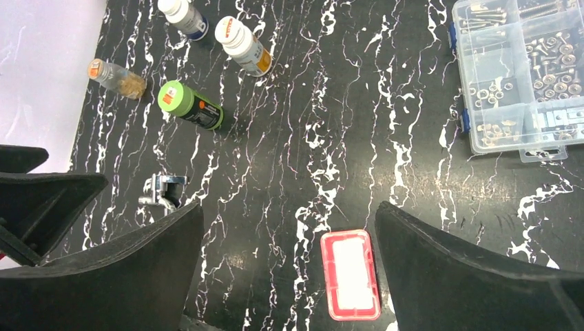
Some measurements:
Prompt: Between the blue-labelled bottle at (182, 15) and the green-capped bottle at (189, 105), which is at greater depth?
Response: The blue-labelled bottle, by depth.

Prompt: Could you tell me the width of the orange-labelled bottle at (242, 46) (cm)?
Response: 4.6 centimetres or so.

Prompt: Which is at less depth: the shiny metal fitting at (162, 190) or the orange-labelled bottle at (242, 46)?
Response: The orange-labelled bottle.

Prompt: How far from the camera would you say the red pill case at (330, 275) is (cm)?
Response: Close to 41.9 centimetres.

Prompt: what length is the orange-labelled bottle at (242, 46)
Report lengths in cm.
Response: Roughly 11.1 centimetres at its longest.

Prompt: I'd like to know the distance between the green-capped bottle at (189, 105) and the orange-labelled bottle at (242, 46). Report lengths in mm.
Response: Straight line: 120 millimetres.

